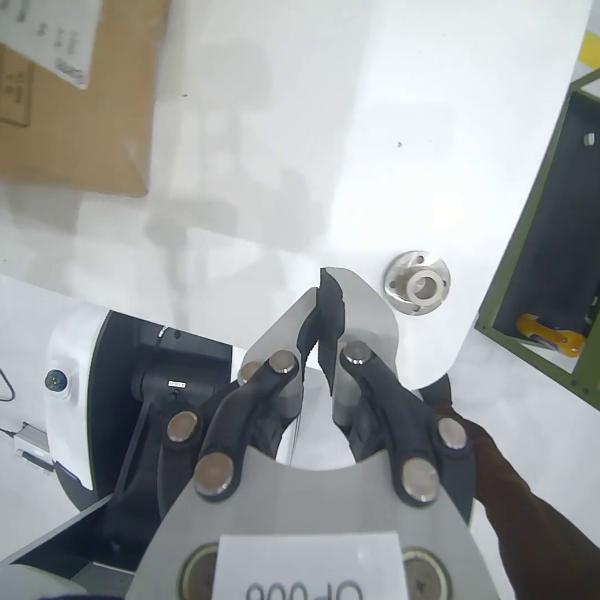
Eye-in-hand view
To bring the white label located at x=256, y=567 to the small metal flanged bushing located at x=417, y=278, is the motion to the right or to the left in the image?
right
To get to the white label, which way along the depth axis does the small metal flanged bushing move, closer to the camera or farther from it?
closer
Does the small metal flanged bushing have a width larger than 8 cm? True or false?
false
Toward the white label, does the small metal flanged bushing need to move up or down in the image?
down
